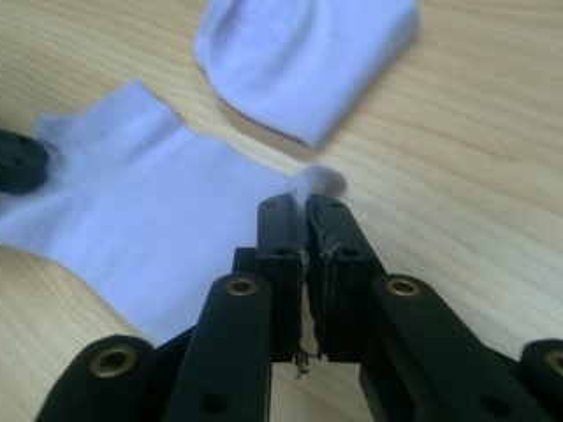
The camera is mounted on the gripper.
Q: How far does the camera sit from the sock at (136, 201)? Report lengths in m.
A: It's roughly 0.164 metres from the lens.
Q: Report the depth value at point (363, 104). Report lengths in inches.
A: Point (363, 104) sits about 6.9 inches away.
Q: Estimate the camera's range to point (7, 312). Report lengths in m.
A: 0.153 metres, roughly.
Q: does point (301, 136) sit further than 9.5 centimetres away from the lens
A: yes
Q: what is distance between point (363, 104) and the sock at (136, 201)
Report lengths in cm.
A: roughly 11.0 centimetres
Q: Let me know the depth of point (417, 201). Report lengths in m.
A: That's 0.152 metres.
